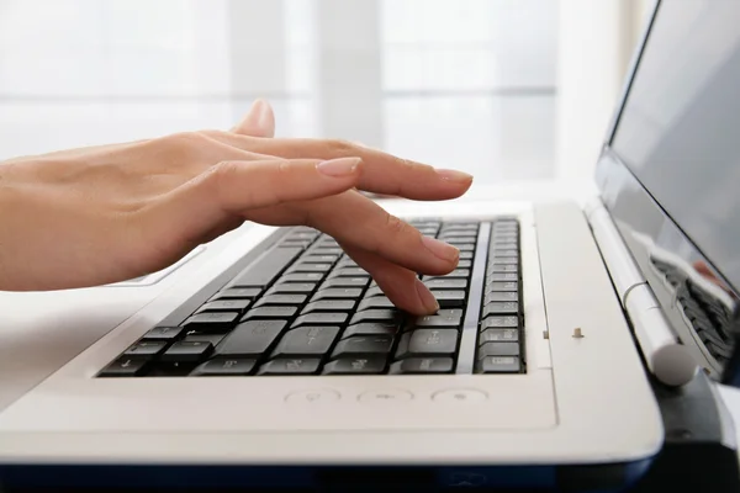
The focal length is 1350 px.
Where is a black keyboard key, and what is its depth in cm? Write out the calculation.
Position in the image: (267, 268)
Endpoints: (231, 285), (301, 248)
Size in the image = √((301 − 231)² + (285 − 248)²) = 79 px
Actual size ≈ 3.2 cm
Depth = focal length × actual size / size in the image = 1350 × 3.2 / 79 = 54.7 cm
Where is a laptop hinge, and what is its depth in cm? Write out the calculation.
Position in the image: (641, 305)
Endpoints: (590, 203), (681, 383)
Size in the image = √((681 − 590)² + (383 − 203)²) = 202 px
Actual size ≈ 6.4 cm
Depth = focal length × actual size / size in the image = 1350 × 6.4 / 202 = 42.8 cm
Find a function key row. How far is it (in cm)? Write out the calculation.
Position in the image: (502, 303)
Endpoints: (498, 372), (506, 220)
Size in the image = √((506 − 498)² + (372 − 220)²) = 152 px
Actual size ≈ 5.2 cm
Depth = focal length × actual size / size in the image = 1350 × 5.2 / 152 = 46.2 cm
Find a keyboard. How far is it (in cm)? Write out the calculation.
Position in the image: (345, 313)
Endpoints: (101, 372), (519, 295)
Size in the image = √((519 − 101)² + (372 − 295)²) = 425 px
Actual size ≈ 14.1 cm
Depth = focal length × actual size / size in the image = 1350 × 14.1 / 425 = 44.8 cm
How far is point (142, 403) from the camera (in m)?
0.378
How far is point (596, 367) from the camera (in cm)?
39.1
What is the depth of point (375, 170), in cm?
50.3
